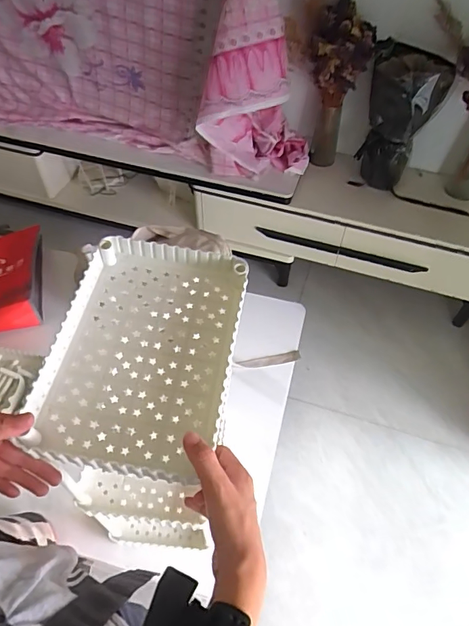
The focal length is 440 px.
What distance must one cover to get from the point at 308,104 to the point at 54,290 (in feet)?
3.35

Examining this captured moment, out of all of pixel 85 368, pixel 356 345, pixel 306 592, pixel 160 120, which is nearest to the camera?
pixel 85 368

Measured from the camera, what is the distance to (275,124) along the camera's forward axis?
1.42 m

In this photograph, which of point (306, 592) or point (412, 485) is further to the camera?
point (412, 485)

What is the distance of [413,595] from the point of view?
3.662 ft

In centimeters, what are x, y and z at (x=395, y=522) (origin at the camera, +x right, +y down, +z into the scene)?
(45.2, 58.6, 124.1)

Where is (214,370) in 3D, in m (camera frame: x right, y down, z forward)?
(-0.023, 0.067, 0.513)

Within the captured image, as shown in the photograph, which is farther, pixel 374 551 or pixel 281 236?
pixel 281 236

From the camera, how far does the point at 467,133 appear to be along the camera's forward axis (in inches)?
56.57

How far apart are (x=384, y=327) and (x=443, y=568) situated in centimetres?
98.4

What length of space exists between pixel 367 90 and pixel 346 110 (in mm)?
101

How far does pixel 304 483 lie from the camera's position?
1335 millimetres

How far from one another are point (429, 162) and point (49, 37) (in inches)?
54.28

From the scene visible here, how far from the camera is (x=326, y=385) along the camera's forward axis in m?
1.56

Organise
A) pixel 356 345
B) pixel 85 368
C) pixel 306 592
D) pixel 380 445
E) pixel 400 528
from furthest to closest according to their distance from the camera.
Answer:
pixel 356 345, pixel 380 445, pixel 400 528, pixel 306 592, pixel 85 368

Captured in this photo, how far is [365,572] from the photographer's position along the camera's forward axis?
1153mm

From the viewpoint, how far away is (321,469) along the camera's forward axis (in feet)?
4.49

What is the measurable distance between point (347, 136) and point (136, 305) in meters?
1.30

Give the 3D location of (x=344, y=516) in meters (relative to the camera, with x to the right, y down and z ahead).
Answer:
(0.314, 0.582, 1.266)

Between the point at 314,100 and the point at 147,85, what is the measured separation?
0.56 m

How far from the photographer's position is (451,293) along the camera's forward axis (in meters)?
1.62

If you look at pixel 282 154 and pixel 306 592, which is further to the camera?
pixel 282 154

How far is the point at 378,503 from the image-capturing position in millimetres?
1284
